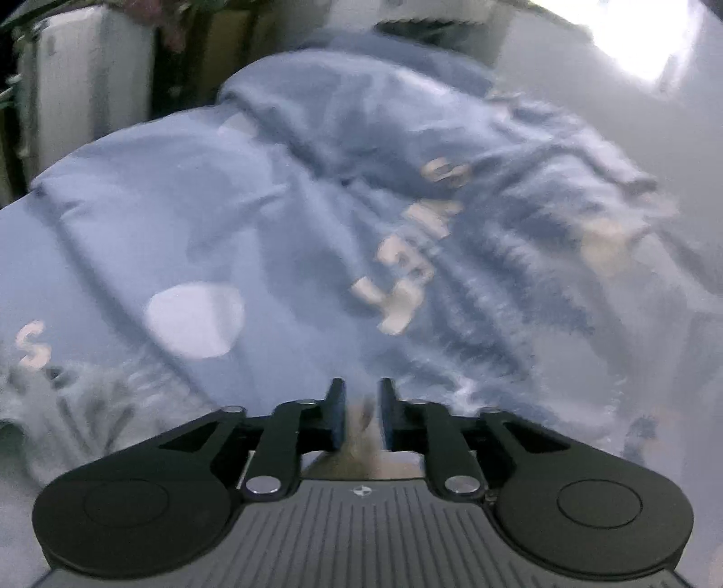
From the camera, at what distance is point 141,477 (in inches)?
2.00

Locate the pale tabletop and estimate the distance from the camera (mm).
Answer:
(565, 68), 535 mm

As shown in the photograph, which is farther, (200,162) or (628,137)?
(628,137)

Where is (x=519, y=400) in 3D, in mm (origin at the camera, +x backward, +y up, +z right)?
(-282, -88, 147)

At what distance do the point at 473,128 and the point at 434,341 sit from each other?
0.961 feet

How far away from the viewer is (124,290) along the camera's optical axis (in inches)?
10.27

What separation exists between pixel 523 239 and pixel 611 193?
195 millimetres

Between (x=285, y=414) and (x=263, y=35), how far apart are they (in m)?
1.128

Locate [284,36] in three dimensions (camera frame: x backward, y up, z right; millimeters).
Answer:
(-783, 835, -237)

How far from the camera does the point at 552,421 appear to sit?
0.272 meters

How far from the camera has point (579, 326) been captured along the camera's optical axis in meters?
0.318

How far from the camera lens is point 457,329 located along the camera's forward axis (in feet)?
1.057

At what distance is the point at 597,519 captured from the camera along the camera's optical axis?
0.039m

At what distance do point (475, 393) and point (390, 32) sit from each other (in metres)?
0.817

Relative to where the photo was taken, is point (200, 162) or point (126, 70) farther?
point (126, 70)

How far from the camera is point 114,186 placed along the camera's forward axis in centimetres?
32.8

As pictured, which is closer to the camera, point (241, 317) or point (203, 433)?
point (203, 433)

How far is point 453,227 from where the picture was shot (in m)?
0.371
